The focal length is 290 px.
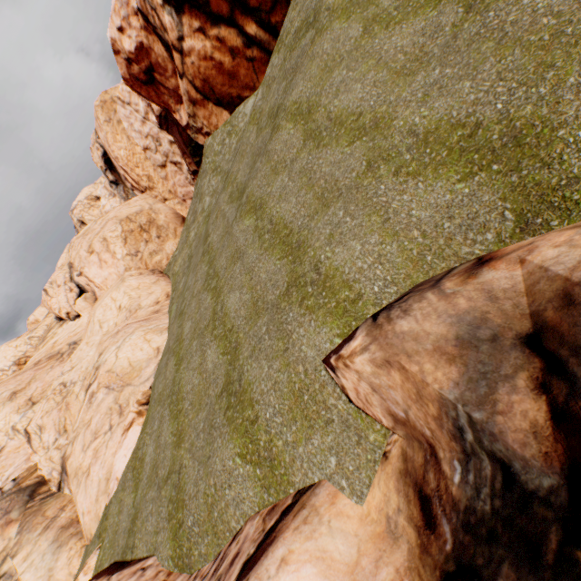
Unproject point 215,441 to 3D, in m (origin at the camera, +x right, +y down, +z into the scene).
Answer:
(-1.65, 3.33, 6.40)

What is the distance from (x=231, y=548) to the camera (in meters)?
4.86

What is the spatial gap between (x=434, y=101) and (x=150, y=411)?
1323 cm

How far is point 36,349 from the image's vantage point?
120 ft

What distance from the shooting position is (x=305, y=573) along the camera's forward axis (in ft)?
11.2

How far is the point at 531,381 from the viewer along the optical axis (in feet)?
8.19

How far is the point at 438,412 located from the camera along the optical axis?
119 inches

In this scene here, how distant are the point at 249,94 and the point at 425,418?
2492cm

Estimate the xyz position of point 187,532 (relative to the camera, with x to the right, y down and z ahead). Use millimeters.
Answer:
(-2134, 5010, 6016)

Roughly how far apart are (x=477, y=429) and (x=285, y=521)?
311cm

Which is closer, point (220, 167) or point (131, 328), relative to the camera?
point (131, 328)

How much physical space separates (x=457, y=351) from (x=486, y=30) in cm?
542

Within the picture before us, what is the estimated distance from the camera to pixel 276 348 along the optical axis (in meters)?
6.02

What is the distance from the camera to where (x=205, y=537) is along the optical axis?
5.66 meters

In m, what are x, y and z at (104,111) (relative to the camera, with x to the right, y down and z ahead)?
(-37.64, -36.36, 58.91)

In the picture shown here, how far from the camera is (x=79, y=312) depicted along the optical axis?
3666 centimetres

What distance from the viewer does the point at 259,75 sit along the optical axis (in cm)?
2016

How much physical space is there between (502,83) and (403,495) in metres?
5.79

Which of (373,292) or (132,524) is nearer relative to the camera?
(373,292)

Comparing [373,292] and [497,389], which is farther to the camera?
[373,292]

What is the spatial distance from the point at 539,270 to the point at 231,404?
5947 mm

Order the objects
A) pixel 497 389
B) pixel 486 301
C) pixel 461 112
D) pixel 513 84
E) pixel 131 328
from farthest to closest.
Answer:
pixel 131 328 > pixel 461 112 > pixel 513 84 > pixel 486 301 > pixel 497 389

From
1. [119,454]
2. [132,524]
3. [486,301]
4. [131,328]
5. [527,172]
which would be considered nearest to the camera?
[486,301]
